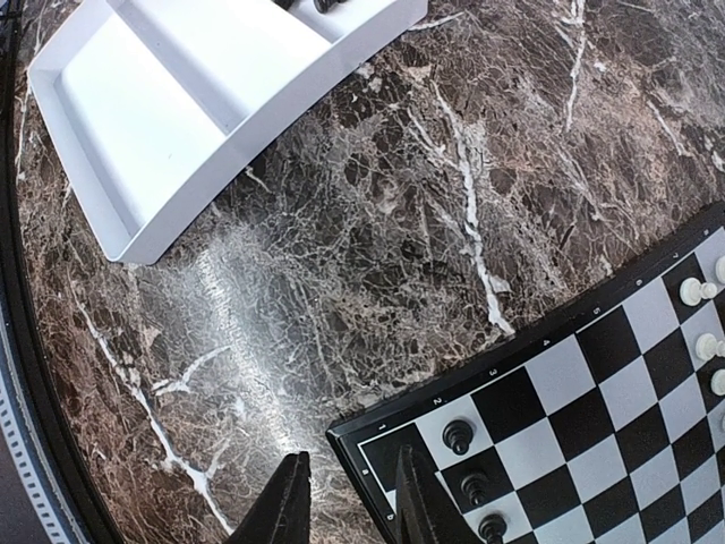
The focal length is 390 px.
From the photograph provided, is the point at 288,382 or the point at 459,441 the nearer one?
the point at 459,441

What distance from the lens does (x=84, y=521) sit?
0.24 metres

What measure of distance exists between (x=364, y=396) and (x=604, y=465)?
0.476ft

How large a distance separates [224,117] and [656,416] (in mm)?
325

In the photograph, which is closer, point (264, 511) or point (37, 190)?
point (264, 511)

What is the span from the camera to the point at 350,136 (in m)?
0.22

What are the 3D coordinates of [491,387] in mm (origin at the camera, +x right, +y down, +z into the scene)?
(70, 58, 183)

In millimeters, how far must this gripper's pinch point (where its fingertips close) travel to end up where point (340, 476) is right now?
133

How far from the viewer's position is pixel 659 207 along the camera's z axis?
18.6 cm

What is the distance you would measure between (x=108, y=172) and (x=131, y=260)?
0.09 meters

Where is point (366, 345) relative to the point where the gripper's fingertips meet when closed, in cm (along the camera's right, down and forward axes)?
(0.8, -1.2, 11.8)

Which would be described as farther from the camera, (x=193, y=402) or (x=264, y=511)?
(x=193, y=402)

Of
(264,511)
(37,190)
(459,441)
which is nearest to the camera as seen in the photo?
(264,511)

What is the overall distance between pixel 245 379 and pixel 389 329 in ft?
0.30

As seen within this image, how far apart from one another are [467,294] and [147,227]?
0.612ft

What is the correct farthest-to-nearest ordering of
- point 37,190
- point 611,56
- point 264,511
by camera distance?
1. point 37,190
2. point 611,56
3. point 264,511

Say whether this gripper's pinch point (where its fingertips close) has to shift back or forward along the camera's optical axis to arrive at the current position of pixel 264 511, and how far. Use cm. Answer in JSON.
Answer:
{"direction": "back", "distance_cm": 2.8}

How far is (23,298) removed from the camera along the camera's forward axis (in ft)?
0.87

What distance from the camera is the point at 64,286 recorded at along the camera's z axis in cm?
25.5

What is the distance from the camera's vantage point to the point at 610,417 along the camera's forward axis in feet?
0.55

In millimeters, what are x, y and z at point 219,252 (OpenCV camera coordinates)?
(-82, -13, 231)

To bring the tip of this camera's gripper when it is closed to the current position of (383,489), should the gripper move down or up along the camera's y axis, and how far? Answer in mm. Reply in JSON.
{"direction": "down", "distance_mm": 64}

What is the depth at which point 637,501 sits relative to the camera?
15.9 cm

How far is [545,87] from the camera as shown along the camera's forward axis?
20.4 centimetres

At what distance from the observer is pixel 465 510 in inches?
7.02

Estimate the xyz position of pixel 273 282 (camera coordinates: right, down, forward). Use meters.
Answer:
(-0.046, 0.006, 0.223)

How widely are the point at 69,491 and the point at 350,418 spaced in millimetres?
279
